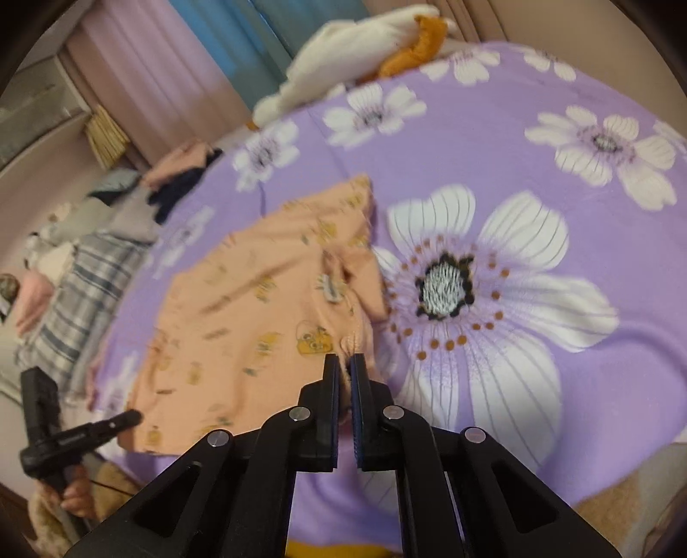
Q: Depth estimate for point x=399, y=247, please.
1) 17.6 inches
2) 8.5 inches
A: 2)
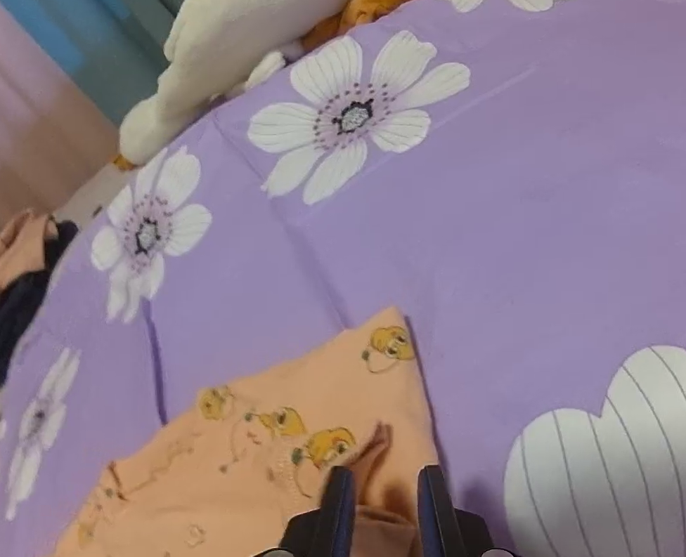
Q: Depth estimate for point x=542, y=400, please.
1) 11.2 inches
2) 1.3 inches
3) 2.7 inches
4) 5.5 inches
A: 4)
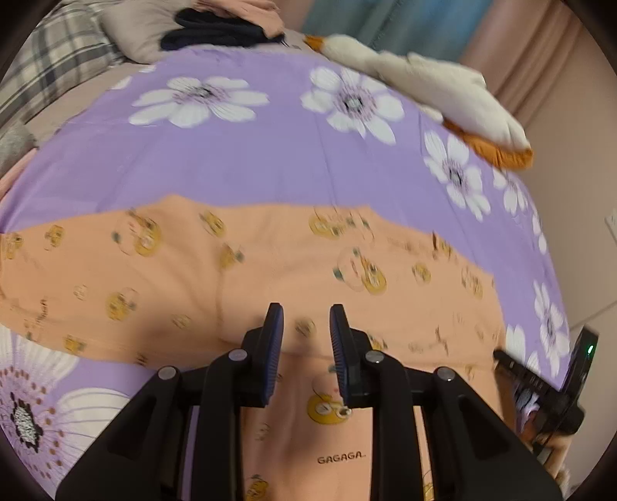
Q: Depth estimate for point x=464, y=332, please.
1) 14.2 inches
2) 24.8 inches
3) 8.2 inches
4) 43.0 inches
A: 3)
